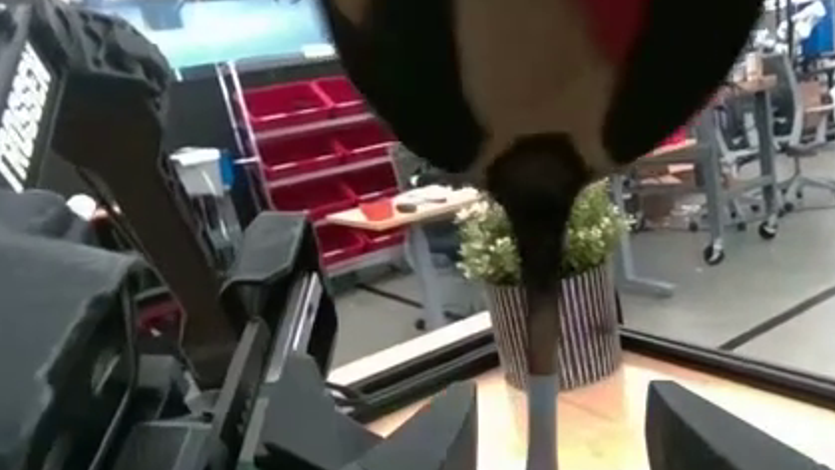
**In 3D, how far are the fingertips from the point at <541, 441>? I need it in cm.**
3.9 cm.

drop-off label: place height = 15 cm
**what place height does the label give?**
The label gives a place height of 15 cm.

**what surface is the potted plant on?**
It's on a light wooden tabletop with a black frame along its edge.

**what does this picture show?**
A wrist camera view of a dark, tapered object with a thin grey tip hanging close to the lens, with a potted plant on a wooden tabletop behind it.

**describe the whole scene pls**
A blurry dark and tan object with a thin shaft fills the top middle of the view, above a black gripper's fingers. Behind it, a plant with small pale flowers sits in a striped pot on a wooden surface, with black robot arm parts on the left. Further back there's a rack of red bins, some desks and a grey floor.

